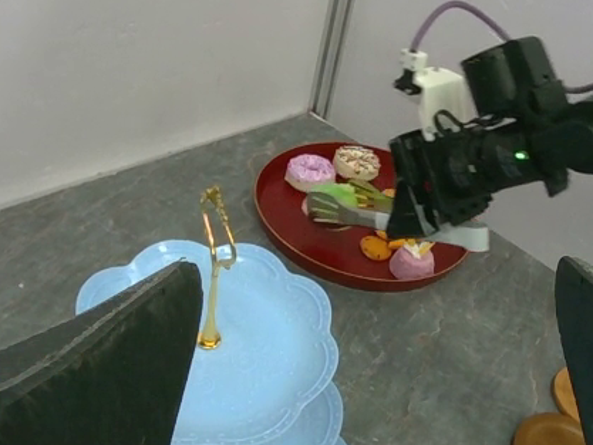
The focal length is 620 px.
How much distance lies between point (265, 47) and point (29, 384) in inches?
35.14

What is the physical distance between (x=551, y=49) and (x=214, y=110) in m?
0.484

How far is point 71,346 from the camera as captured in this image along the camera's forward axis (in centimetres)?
9.9

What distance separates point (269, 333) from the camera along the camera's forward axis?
0.396 meters

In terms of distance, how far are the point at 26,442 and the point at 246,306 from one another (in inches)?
12.87

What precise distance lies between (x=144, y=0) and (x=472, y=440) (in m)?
0.617

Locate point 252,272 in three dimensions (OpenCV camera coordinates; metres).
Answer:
(-0.028, 0.033, 0.423)

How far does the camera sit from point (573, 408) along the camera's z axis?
0.627m

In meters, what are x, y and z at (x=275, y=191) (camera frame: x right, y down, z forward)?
(-0.026, -0.043, 0.852)

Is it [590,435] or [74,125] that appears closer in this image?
[590,435]

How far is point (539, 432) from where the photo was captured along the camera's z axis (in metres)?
0.592

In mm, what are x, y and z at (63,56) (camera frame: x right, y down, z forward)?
(-260, -189, 728)

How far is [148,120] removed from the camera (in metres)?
0.857

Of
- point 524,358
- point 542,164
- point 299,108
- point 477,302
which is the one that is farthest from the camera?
point 299,108

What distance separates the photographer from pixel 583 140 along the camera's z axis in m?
0.430

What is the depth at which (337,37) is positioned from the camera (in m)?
1.000

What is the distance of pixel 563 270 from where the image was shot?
136 millimetres

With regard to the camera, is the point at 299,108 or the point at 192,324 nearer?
the point at 192,324

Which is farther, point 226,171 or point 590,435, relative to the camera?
point 226,171

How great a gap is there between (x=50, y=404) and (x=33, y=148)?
74.0 cm

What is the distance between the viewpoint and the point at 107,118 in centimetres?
81.2

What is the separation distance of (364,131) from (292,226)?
308mm

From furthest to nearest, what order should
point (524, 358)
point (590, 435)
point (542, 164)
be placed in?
point (524, 358)
point (542, 164)
point (590, 435)
